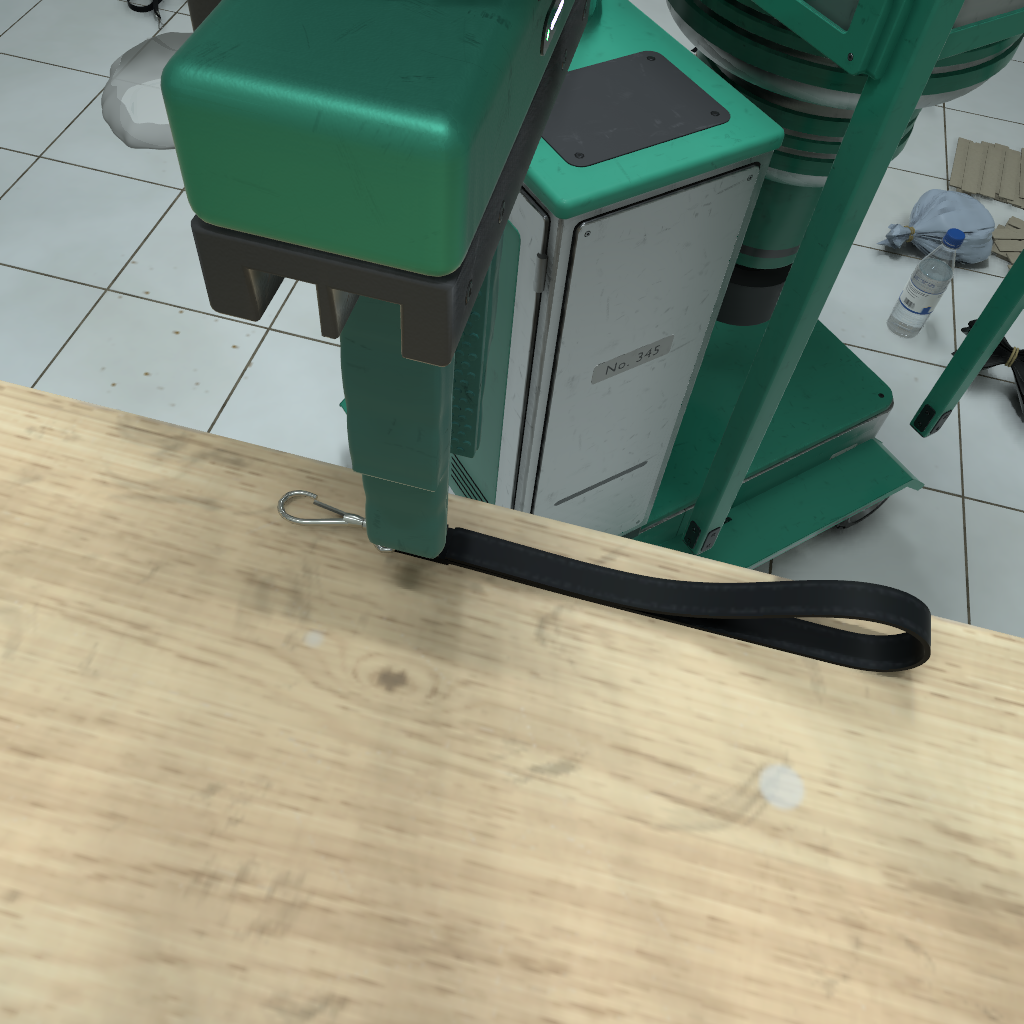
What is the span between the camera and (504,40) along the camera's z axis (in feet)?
0.485

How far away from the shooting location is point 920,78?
645mm

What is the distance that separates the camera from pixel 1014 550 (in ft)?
4.807

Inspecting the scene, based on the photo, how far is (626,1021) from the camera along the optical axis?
0.253 meters

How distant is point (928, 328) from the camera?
175.0 cm

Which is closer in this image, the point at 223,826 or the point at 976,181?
the point at 223,826

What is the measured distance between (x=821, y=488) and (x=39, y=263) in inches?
54.56

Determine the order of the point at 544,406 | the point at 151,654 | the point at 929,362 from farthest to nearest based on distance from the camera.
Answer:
1. the point at 929,362
2. the point at 544,406
3. the point at 151,654

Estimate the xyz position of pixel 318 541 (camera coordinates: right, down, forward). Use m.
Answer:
(-0.069, 0.011, 0.333)

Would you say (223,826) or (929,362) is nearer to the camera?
(223,826)

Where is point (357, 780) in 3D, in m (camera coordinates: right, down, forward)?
(-0.047, 0.082, 0.285)

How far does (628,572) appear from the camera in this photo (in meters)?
0.332

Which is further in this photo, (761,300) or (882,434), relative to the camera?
(882,434)

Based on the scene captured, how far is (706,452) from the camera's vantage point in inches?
48.82

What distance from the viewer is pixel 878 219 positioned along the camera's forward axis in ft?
6.343

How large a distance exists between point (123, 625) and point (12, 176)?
182.6cm

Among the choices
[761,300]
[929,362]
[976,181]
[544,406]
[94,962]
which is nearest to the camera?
[94,962]

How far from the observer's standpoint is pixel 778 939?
0.269m

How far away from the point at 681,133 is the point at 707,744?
522mm

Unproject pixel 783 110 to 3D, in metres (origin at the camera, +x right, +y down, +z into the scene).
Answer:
(0.260, -0.385, 0.890)

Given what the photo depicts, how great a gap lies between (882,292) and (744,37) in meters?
1.113

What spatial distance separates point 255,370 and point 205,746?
1343mm

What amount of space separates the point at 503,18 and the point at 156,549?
234 millimetres
